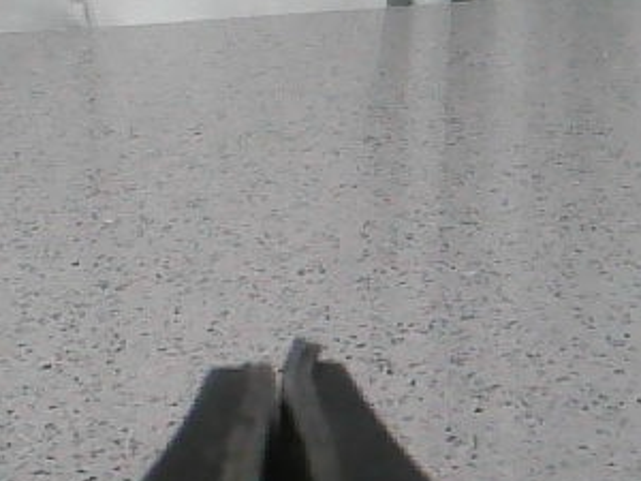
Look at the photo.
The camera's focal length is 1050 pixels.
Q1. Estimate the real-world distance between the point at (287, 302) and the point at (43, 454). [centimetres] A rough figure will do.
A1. 9

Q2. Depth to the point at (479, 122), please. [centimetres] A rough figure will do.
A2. 47

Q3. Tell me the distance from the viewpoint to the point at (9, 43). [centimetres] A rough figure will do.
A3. 64

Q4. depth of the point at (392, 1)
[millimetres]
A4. 684

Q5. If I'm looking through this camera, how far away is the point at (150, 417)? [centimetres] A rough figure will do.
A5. 28

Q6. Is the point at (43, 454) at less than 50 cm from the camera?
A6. Yes

